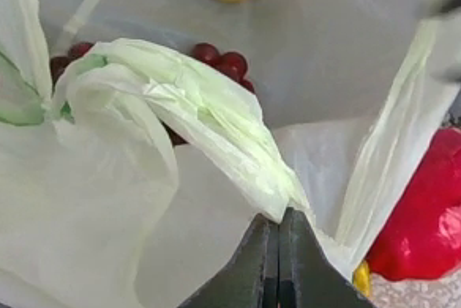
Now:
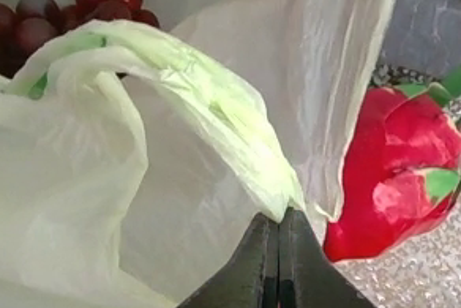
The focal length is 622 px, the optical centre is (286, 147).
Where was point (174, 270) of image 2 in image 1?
hidden
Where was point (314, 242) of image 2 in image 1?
on the gripper
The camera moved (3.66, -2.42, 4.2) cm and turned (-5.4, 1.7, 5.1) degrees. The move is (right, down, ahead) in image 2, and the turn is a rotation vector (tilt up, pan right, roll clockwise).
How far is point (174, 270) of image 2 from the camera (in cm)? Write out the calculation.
Same point in image 1: hidden, so can't triangulate
Depth ≈ 18.5 cm
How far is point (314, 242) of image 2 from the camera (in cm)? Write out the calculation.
Same point in image 1: it moves with the camera, so can't triangulate
Depth ≈ 12.3 cm
